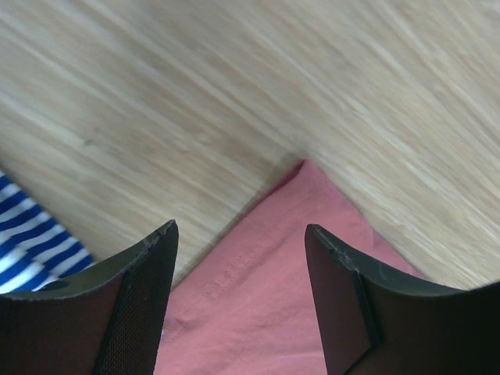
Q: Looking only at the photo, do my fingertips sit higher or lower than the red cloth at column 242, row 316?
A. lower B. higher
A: B.
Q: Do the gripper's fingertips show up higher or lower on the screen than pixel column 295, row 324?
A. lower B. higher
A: B.
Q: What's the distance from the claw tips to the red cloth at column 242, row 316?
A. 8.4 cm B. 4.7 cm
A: A.
